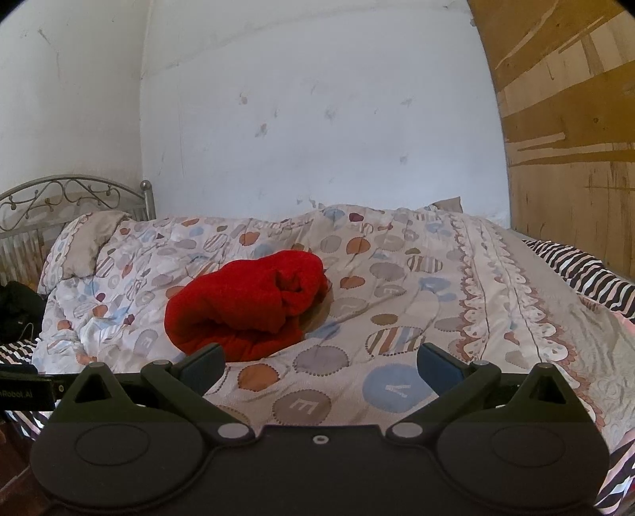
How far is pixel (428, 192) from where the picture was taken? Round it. approximately 1.51 m
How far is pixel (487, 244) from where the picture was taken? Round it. approximately 0.63 m
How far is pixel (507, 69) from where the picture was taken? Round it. approximately 1.00 m
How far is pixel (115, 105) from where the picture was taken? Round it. approximately 1.44 m
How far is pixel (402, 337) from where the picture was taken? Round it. approximately 0.36 m
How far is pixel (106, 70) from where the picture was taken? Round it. approximately 1.27 m
